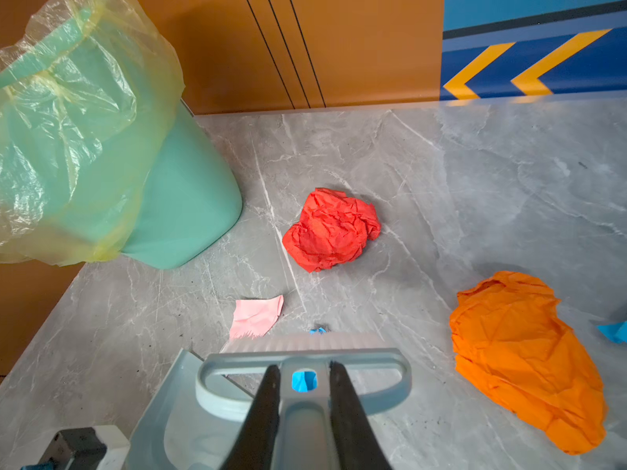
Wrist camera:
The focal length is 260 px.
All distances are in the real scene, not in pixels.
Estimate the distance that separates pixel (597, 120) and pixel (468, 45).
That's roughly 16.6 centimetres.
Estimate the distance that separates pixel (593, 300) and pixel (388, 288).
That's roughly 16.7 centimetres.
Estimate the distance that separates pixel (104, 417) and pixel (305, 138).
That's roughly 47.8 centimetres.
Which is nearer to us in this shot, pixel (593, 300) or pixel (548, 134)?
The nearer one is pixel (593, 300).
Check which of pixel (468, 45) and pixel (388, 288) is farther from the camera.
The more distant is pixel (468, 45).
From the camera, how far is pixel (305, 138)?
Roughly 46.1 centimetres.
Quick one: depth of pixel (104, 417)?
34.3 centimetres.
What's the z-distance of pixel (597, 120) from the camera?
It's about 30.1 centimetres away.
